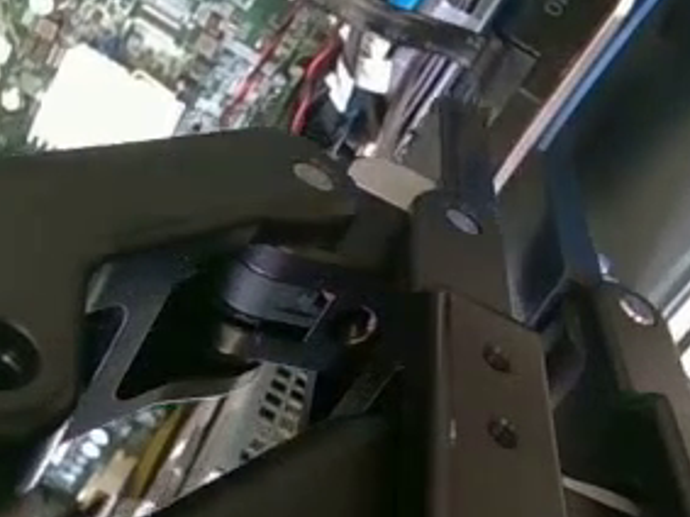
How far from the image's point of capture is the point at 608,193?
283mm

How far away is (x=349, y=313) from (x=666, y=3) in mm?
253

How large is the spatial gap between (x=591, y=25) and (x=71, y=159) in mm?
128

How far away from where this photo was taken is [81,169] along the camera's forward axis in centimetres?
9.5

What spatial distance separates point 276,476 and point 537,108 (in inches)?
5.45

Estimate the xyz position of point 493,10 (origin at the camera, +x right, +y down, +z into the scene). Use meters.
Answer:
(0.031, -0.052, 0.199)

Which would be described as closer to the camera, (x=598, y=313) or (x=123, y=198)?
(x=123, y=198)

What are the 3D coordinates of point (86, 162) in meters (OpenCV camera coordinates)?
(-0.025, -0.009, 0.097)

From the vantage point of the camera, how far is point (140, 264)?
0.092 metres

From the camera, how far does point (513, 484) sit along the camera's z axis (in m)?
0.079

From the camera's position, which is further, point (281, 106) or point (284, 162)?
point (281, 106)

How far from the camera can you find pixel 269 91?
0.349 metres

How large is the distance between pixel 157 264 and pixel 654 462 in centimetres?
5.2

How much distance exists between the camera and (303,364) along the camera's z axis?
0.368ft

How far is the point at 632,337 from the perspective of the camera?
116mm

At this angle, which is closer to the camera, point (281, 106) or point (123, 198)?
point (123, 198)

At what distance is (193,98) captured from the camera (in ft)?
1.170
